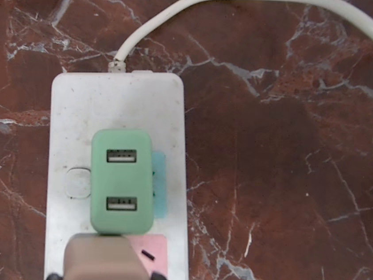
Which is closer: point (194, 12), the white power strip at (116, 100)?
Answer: white power strip at (116, 100)
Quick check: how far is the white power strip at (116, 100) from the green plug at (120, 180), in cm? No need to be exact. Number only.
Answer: 6
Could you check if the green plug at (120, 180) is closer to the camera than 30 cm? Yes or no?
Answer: yes
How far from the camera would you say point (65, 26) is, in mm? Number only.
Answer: 197
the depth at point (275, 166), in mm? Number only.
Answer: 221
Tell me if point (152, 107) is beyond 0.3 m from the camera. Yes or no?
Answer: no
